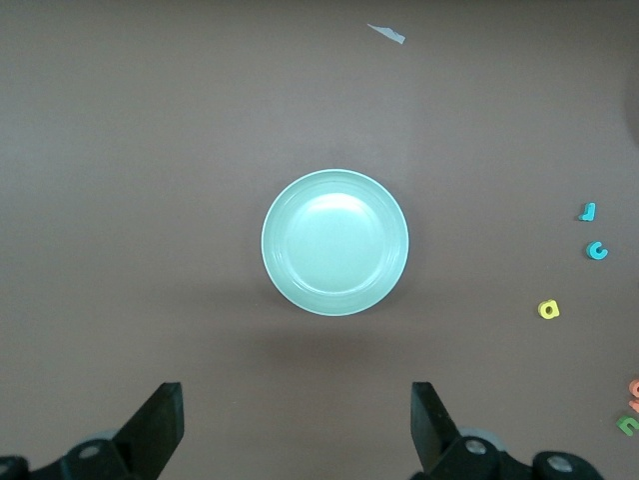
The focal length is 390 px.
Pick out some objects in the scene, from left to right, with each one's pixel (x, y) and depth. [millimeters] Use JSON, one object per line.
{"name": "light green plate", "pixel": [334, 242], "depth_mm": 540}
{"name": "white paper scrap", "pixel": [387, 32], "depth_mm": 522}
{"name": "yellow plastic letter", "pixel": [548, 309], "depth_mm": 548}
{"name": "blue plastic letter", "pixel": [590, 208], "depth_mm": 530}
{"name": "blue plastic letter", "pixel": [594, 250], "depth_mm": 535}

